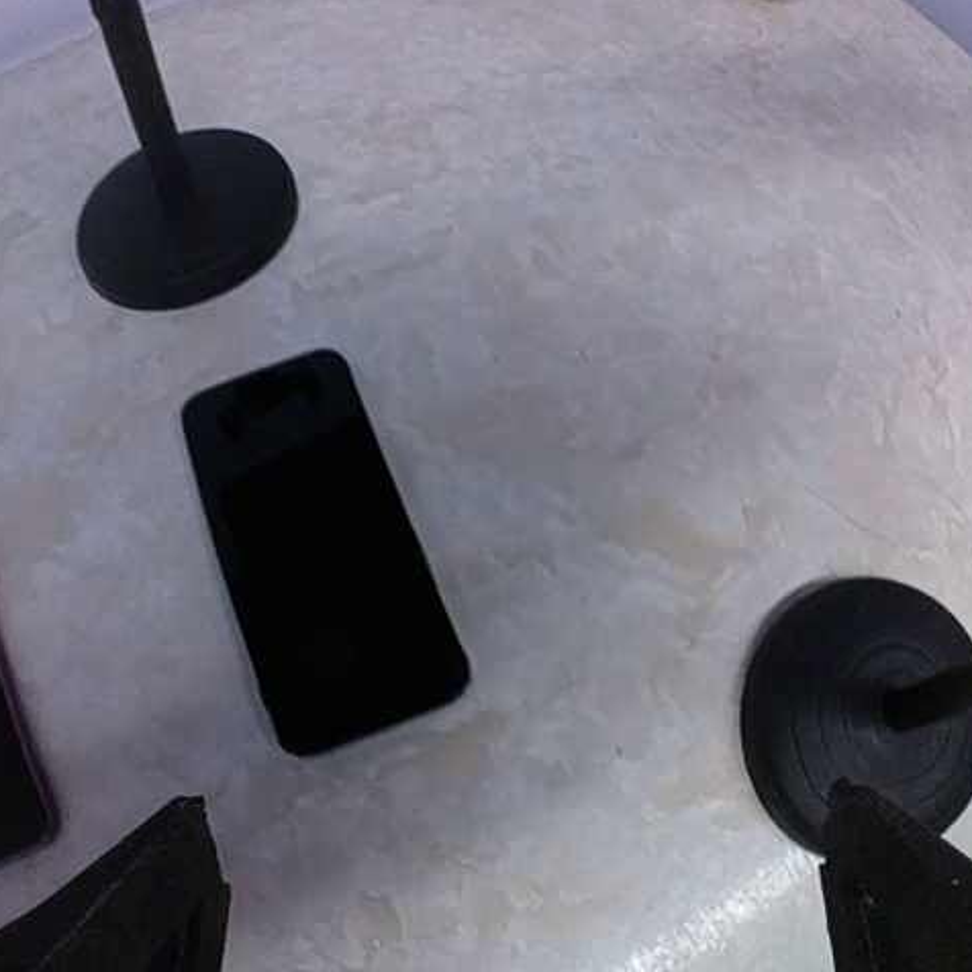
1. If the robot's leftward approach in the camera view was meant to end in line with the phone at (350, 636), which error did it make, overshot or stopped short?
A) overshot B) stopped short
B
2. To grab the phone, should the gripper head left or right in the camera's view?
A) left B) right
A
